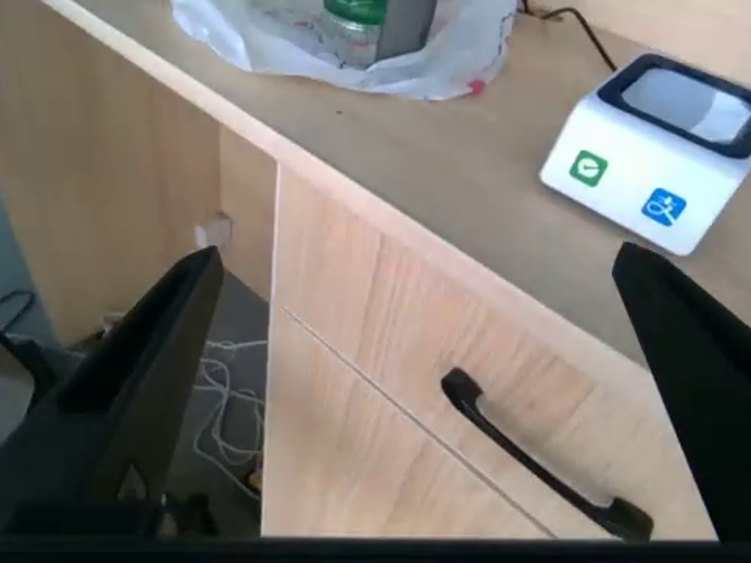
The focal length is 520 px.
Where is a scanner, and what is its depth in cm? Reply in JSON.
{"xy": [662, 149], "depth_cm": 27.2}
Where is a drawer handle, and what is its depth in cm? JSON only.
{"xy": [526, 459], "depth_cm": 30.1}
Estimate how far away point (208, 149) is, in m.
1.249
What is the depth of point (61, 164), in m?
1.011
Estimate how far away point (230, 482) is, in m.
1.098
